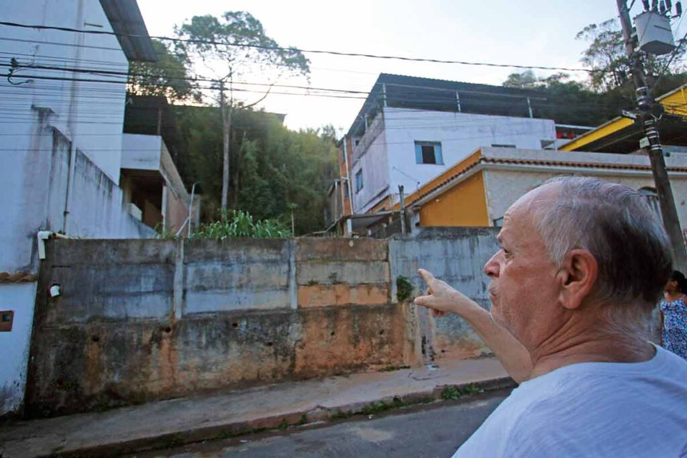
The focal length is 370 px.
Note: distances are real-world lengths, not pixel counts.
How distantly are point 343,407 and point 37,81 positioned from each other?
24.8 ft

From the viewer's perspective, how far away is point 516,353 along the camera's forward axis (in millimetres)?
1191

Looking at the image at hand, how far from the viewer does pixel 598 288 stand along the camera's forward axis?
705 mm

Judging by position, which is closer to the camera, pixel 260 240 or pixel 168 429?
pixel 168 429

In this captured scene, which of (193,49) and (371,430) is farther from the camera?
(193,49)

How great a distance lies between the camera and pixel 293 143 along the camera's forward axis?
64.6 feet

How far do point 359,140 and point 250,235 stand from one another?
14.3 metres

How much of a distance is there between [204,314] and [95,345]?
1.49m

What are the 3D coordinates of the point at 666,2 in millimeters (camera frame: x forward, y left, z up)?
(6188, -5441, 3820)

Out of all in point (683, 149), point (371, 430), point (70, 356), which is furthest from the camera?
point (683, 149)

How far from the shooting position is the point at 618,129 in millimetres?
14828

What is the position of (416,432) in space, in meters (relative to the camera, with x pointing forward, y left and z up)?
(4.00, -0.80, -2.21)

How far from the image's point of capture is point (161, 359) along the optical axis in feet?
17.9

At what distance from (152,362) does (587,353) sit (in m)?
5.99

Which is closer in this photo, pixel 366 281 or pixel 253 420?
pixel 253 420

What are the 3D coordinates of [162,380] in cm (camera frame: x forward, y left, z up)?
(540, 266, -223)

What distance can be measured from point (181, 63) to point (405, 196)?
1247 cm

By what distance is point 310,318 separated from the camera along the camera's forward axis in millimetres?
6094

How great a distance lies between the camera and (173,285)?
573 cm

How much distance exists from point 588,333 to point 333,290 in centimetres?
572

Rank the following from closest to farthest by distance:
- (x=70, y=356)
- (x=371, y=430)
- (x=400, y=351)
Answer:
1. (x=371, y=430)
2. (x=70, y=356)
3. (x=400, y=351)

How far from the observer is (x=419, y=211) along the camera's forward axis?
13.3m

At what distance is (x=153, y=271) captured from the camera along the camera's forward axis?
569 cm
